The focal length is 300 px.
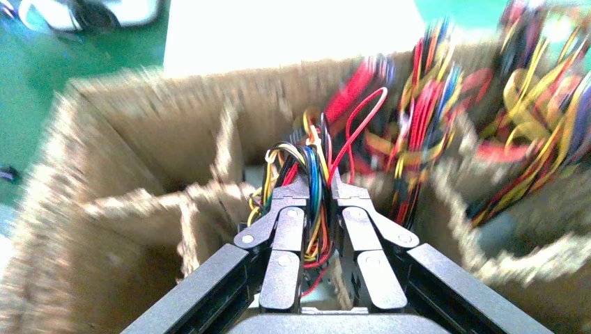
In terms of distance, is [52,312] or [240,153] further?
[240,153]

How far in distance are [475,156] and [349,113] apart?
100 mm

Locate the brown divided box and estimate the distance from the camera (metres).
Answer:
(105,209), 0.200 metres

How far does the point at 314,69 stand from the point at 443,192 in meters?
0.133

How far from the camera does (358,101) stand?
0.791 ft

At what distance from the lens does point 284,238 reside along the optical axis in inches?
3.88

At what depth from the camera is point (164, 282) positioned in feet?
1.006

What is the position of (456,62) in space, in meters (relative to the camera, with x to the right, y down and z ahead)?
(0.135, -0.091, 0.256)

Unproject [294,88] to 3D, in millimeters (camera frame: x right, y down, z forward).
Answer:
(-2, -68, 251)

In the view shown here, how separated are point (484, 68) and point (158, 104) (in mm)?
277

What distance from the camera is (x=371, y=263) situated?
0.087 m

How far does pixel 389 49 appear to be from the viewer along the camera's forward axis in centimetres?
24.4

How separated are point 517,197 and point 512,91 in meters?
0.088

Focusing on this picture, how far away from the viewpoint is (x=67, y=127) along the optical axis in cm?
20.4

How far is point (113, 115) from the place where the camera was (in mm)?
243

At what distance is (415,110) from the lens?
0.663ft

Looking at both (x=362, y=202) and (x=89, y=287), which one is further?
(x=89, y=287)

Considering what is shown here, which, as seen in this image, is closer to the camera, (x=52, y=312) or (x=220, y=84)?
(x=52, y=312)
